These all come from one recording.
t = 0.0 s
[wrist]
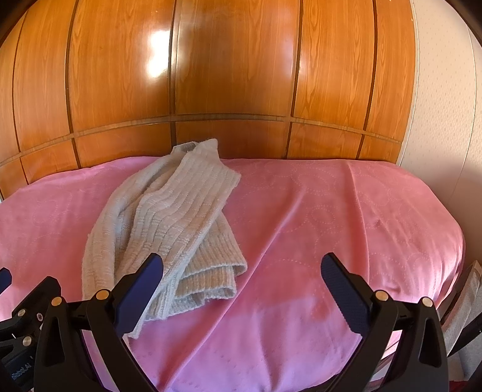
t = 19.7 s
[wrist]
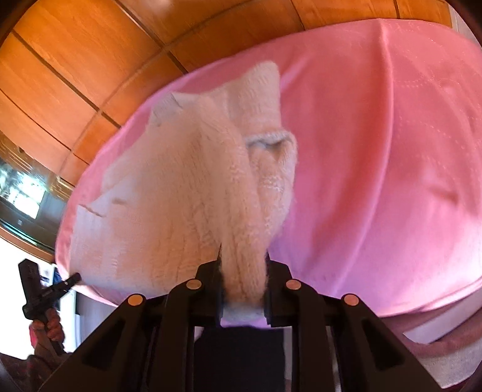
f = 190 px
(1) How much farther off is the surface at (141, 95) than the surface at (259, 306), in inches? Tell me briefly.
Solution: Looks like 18.4 inches.
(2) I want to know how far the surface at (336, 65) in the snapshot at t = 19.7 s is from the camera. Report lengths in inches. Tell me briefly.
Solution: Close to 8.9 inches.
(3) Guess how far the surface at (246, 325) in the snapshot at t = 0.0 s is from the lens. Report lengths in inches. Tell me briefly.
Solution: Close to 6.8 inches.
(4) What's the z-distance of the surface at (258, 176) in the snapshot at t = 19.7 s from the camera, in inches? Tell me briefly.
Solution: Estimated at 5.6 inches.
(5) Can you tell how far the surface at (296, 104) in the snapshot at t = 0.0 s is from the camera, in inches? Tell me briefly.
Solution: Maybe 16.8 inches.
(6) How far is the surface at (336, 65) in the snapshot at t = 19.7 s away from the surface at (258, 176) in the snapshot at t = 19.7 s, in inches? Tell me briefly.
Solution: roughly 10.1 inches
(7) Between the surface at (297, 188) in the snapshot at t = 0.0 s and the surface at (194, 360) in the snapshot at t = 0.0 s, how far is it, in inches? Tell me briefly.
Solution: Around 13.7 inches.
